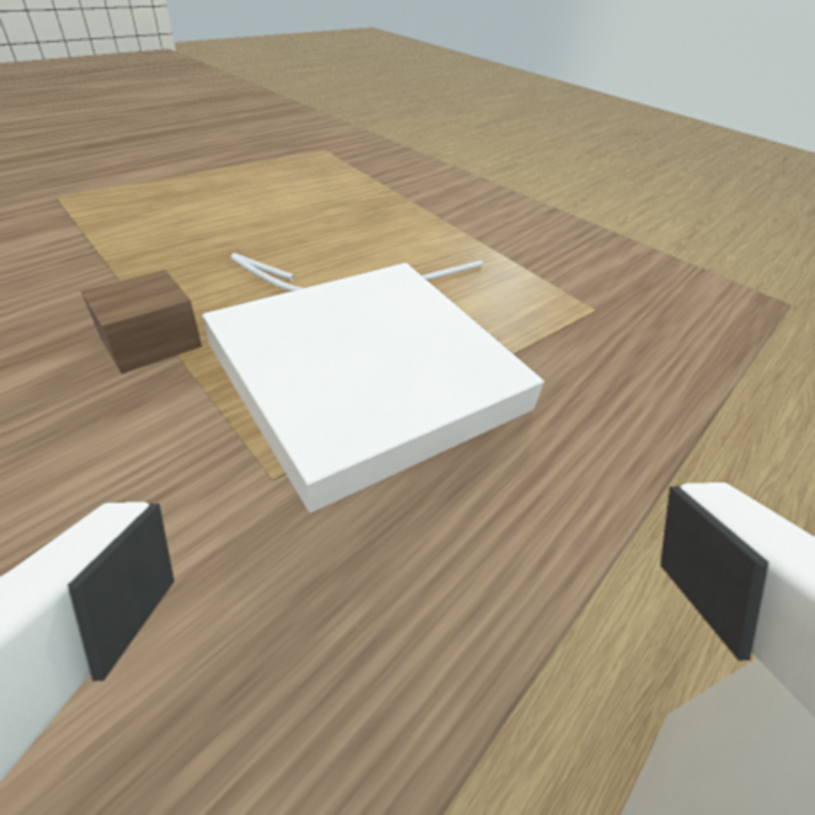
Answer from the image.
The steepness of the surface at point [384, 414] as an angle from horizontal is 0°.
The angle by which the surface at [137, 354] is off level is 90°.
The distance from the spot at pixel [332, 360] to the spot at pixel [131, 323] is 0.125 m.
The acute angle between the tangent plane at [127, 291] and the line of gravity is 90°.
